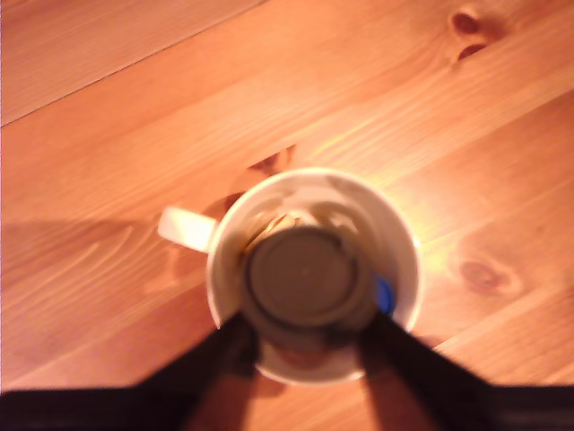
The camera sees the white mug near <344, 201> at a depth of 17.0 cm.
